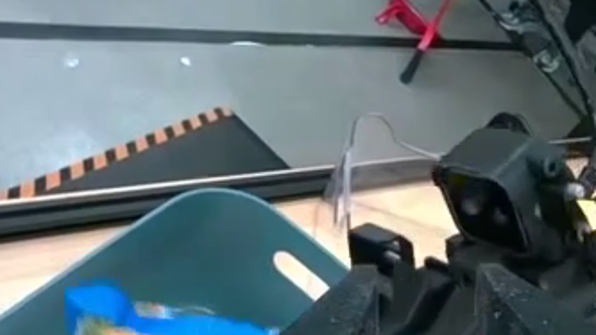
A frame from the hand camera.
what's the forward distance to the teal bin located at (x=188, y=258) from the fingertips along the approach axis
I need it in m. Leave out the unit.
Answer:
0.264
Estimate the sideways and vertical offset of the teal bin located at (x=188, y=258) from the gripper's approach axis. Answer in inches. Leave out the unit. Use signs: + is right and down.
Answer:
(-5.4, 5.1)
